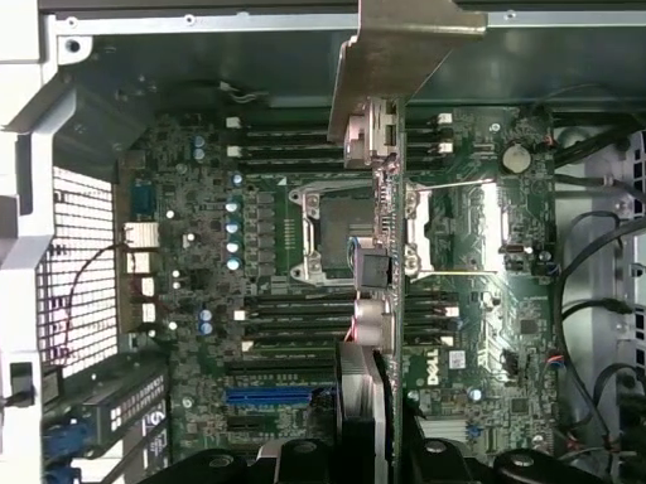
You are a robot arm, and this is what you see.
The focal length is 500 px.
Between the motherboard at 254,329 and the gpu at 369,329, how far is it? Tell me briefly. The gpu at 369,329 and the motherboard at 254,329 are 22.1 cm apart.
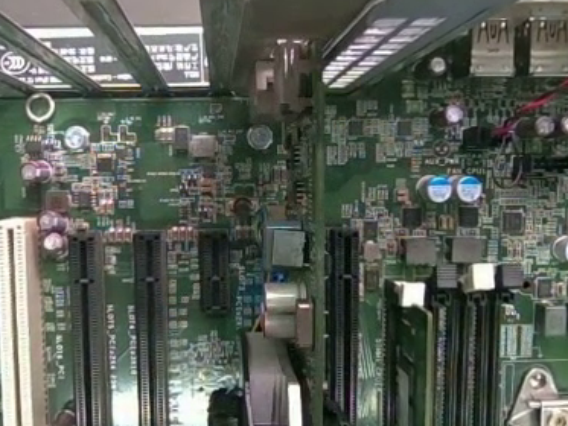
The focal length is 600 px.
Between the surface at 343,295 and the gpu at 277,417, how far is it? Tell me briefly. The gpu at 277,417 and the surface at 343,295 are 8.2 cm apart.
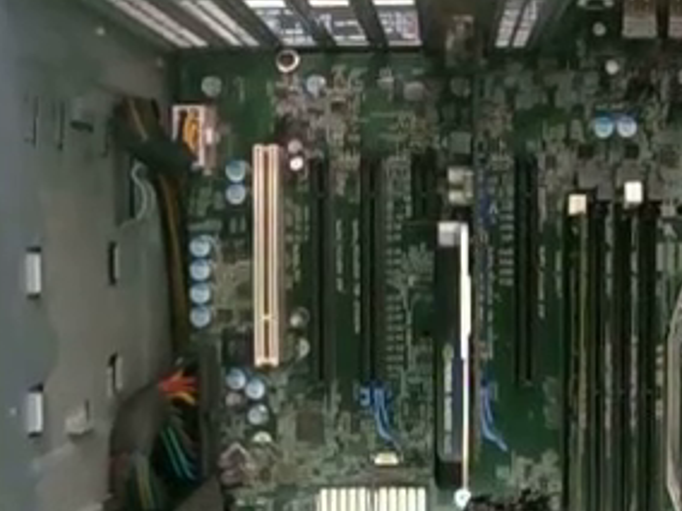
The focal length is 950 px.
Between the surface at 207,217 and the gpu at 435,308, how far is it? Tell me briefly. The gpu at 435,308 and the surface at 207,217 are 9.8 cm apart.
